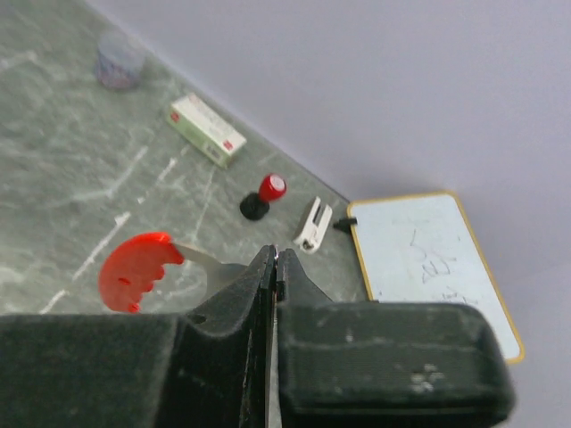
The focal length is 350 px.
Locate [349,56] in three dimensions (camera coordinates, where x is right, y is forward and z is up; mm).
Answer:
(87, 531, 235)

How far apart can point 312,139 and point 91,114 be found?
0.355 metres

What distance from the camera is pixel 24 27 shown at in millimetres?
465

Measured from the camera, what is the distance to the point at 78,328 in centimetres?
3.7

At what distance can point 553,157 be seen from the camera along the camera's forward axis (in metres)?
0.542

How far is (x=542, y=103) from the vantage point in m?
0.498

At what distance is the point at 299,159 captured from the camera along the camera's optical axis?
673 mm

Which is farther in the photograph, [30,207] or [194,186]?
[194,186]

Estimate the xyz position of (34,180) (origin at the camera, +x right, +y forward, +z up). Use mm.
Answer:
(-277, 372, 33)

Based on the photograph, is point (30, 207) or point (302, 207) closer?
point (30, 207)

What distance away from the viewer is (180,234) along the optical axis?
0.441 meters

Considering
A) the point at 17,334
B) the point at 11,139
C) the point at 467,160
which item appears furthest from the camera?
the point at 467,160

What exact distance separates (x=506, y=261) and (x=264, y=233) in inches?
19.90

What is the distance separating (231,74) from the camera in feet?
1.955

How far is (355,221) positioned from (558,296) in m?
0.391

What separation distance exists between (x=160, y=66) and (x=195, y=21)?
9.4 centimetres

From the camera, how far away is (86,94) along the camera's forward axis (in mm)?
468

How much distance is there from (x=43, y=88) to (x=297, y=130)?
1.251ft

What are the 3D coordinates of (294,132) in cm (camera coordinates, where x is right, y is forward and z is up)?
(0.5, 64.4, 14.5)

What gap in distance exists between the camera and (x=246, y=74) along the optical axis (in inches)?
23.21

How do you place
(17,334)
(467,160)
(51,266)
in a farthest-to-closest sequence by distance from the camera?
(467,160) → (51,266) → (17,334)

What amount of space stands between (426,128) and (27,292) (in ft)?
1.868

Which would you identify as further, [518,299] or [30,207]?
[518,299]
